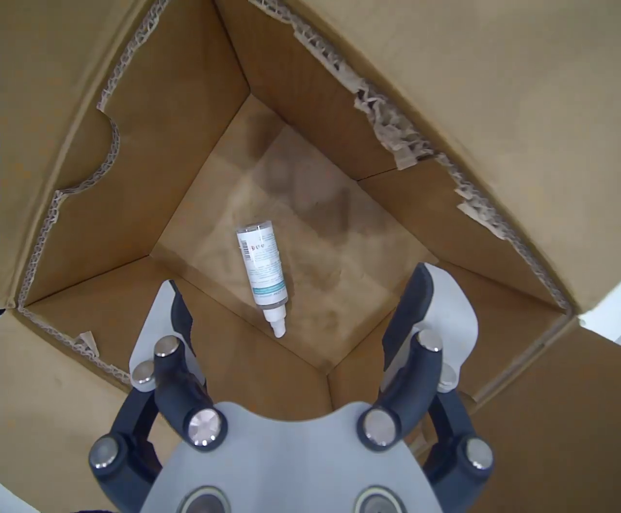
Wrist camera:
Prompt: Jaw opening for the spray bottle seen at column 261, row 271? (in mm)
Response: It measures about 39 millimetres.

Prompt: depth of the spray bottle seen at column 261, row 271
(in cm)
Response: About 25.2 centimetres.

